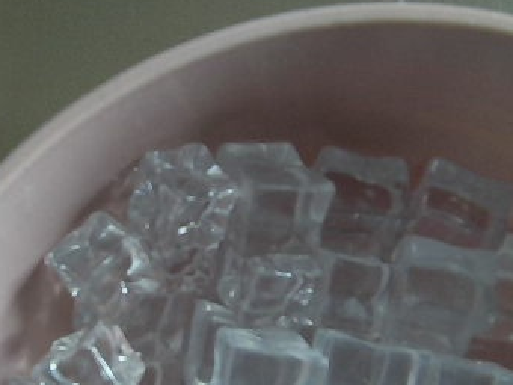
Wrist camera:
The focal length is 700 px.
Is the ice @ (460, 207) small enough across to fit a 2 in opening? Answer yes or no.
Yes
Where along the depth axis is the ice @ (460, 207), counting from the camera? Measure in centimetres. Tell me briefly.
In camera coordinates, the ice @ (460, 207) has a depth of 17.8 cm.
